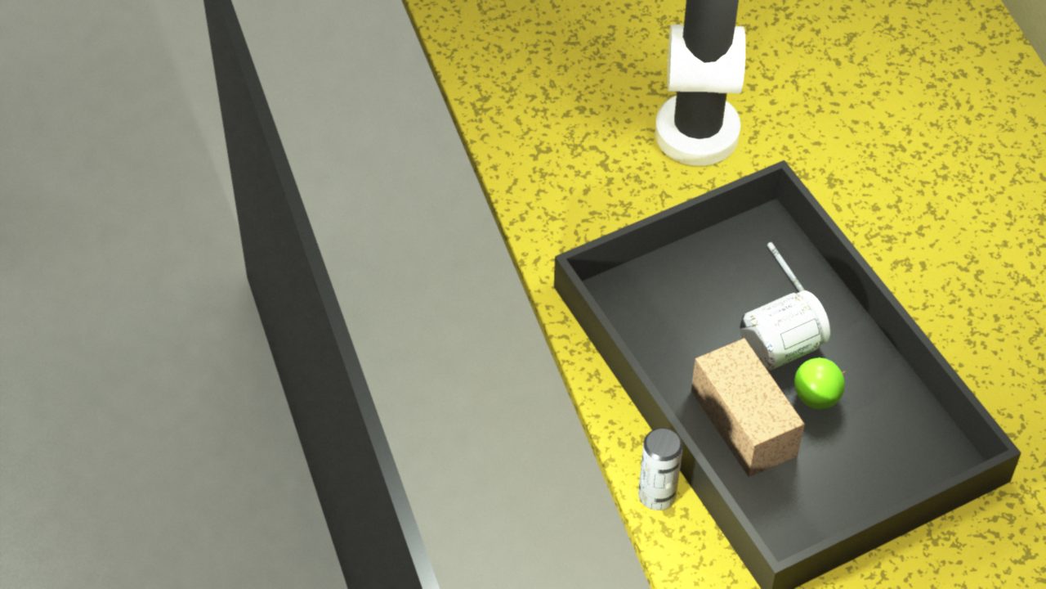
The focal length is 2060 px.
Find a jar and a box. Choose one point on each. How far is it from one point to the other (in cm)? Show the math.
Jar: at (785, 329), depth ≈ 293.2 cm
Box: at (747, 407), depth ≈ 285.1 cm
Offset in the image plane ≈ 12.5 cm
Depth offset = 293.2 − 285.1 = 8.1 cm
Distance = √(offset in the image plane² + depth offset²) = √(12.5² + 8.1²) = 14.9 cm
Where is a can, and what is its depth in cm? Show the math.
Pixel: (660, 469)
Edges: (640, 466), (679, 471)
Size in pixels = √((679 − 640)² + (471 − 466)²) = 39 px
True size ≈ 5.3 cm
Distance from the camera = focal length × true size / size in pixels = 2060 × 5.3 / 39 = 279.9 cm
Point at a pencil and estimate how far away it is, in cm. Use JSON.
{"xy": [785, 267], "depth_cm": 309.6}
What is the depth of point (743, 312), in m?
3.053
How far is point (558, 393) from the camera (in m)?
3.799
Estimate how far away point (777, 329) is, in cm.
292.9
